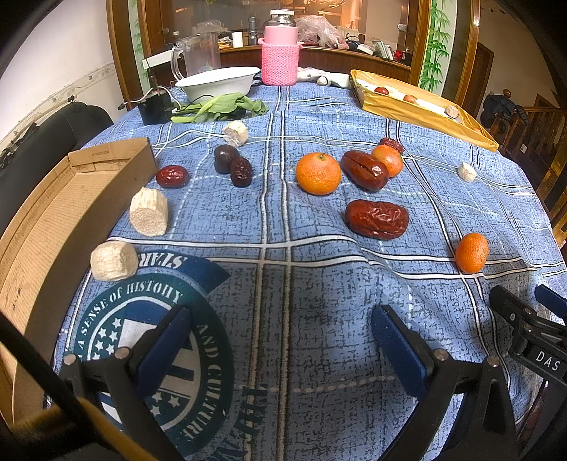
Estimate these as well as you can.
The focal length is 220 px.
Need to know if the pink-sleeved jar is further from the camera than the surface at (389,143). (yes/no)
Answer skip if you can't see it. yes
Is the white bowl nearer than 120 millimetres to the camera or not? (yes/no)
Answer skip if you can't see it. no
Where in the image do you see a blue checked tablecloth, and how far from the camera (in millimetres)? Answer skip if you can't see it. (319,284), 118 millimetres
Quick one: depth of the big orange located at (318,173)? Roughly is fine. Answer skip if you can't see it. approximately 148 millimetres
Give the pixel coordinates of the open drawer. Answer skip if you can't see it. skip
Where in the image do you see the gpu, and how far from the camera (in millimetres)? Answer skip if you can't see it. skip
